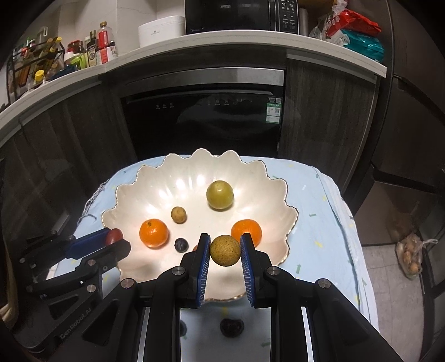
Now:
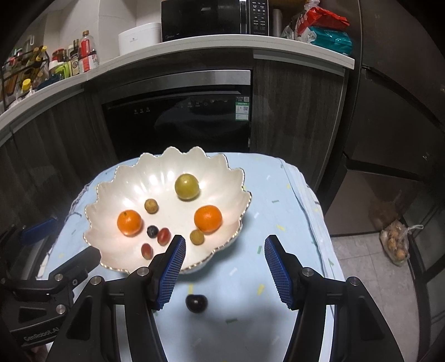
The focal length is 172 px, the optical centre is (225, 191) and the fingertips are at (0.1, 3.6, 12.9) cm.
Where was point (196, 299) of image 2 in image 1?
[231, 323]
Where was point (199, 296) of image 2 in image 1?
[236, 320]
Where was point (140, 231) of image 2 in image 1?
[166, 244]
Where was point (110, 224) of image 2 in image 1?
[131, 233]
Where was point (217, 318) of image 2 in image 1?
[253, 341]
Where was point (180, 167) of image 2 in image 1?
[210, 172]
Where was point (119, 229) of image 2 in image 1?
[141, 240]
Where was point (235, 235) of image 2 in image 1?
[284, 260]
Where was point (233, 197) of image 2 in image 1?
[273, 210]
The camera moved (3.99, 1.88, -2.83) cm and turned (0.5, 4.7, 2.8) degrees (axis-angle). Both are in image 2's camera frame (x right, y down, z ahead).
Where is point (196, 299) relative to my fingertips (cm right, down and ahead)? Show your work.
Same point in image 1: (231, 323)
Lens distortion: too large to triangulate
Depth ≈ 17.6 cm
Right of the camera ≈ -3.5 cm
Down from the camera ≈ 13.0 cm
From the fingertips = (right, down, depth) - fingertips = (-3.5, 13.0, 17.6) - (0.1, 3.6, 12.9) = (-3.6, 9.4, 4.7) cm
Between the fingers? no
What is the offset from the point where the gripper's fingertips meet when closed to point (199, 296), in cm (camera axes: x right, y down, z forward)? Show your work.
Same point in image 1: (236, 320)
Lens distortion: too large to triangulate
Depth ≈ 18.1 cm
Right of the camera ≈ -3.1 cm
Down from the camera ≈ 12.8 cm
From the fingertips = (right, down, depth) - fingertips = (-3.1, 12.8, 18.1) - (0.1, 3.6, 12.9) = (-3.2, 9.2, 5.2) cm
Between the fingers? no
